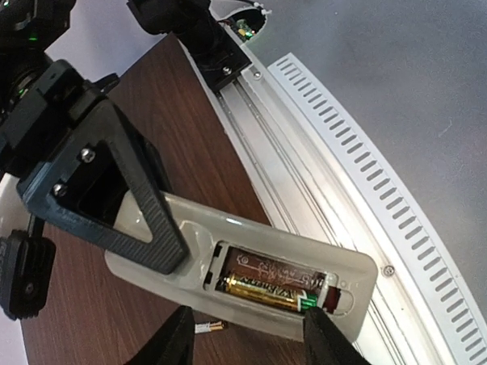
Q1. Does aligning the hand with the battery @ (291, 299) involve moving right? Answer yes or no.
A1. Yes.

